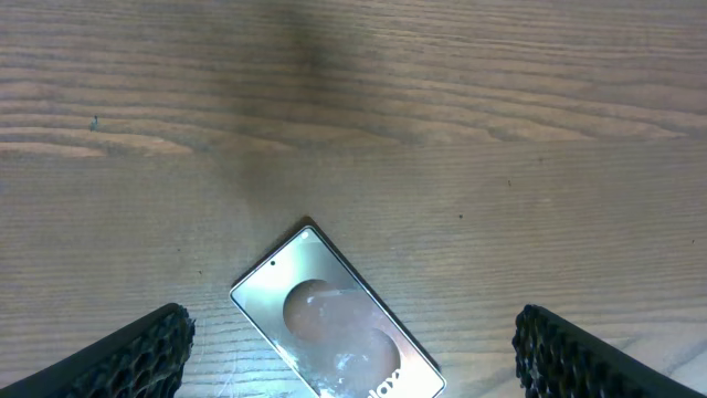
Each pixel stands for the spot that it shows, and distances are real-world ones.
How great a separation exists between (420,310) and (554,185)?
16.1 cm

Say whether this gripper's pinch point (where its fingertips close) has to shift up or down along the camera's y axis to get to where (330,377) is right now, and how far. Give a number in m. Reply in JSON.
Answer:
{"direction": "down", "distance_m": 0.096}

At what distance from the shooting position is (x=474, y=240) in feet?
0.967

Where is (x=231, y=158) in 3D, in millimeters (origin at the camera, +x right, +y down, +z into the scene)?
(-94, -30, 268)

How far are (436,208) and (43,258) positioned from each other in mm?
284

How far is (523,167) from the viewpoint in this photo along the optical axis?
0.309m

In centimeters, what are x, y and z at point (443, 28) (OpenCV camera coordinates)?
(7.5, -14.8, 30.8)

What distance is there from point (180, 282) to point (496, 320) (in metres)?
0.245

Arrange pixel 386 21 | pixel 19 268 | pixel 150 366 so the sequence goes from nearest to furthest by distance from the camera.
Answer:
pixel 150 366 → pixel 19 268 → pixel 386 21

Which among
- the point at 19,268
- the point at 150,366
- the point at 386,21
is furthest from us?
the point at 386,21

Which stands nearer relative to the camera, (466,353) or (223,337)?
(223,337)

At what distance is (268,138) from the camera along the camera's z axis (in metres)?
0.274

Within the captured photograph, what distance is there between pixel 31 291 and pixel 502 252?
1.130ft

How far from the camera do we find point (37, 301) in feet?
0.780

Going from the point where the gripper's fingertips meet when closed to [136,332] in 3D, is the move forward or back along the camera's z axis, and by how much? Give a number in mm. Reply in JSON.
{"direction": "back", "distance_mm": 17}

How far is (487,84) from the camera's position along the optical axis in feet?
1.018

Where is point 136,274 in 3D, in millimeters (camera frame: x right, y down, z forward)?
(-154, 53, 250)

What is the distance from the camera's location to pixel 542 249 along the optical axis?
30.4 centimetres

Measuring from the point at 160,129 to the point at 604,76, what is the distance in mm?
388

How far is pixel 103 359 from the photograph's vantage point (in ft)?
0.221

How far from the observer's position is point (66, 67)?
0.255 meters

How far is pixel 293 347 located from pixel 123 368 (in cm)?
19.9

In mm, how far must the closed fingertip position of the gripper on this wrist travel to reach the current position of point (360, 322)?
178

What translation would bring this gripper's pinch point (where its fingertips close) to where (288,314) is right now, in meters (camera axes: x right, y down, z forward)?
(-0.048, 0.049, 0.162)

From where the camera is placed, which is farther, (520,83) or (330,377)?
(520,83)

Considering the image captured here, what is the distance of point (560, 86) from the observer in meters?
0.323

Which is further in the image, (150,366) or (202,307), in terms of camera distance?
(202,307)
